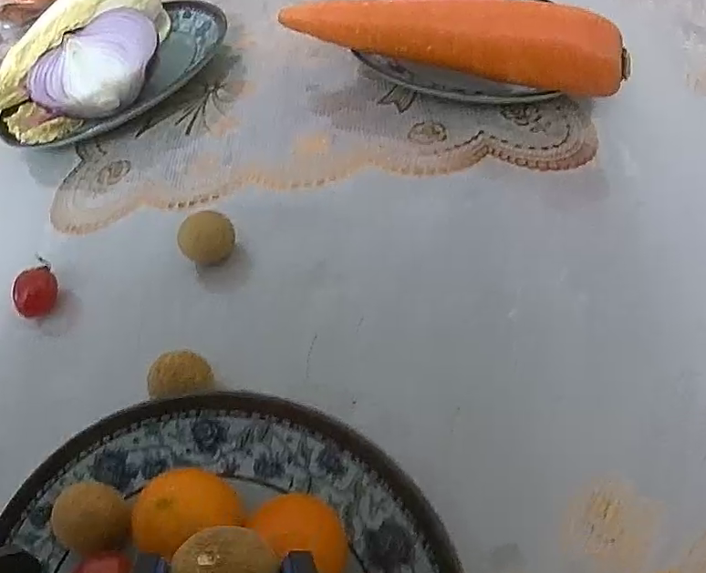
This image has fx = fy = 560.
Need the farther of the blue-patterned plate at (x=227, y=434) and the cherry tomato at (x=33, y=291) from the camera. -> the cherry tomato
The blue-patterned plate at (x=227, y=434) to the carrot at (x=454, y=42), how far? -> 0.207 metres
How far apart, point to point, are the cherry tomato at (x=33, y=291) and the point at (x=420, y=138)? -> 0.203 metres
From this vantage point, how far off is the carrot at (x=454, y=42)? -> 0.252 metres
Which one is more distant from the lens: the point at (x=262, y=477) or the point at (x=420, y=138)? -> the point at (x=420, y=138)
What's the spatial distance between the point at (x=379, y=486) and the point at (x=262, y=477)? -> 0.041 metres
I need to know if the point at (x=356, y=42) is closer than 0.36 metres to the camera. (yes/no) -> yes
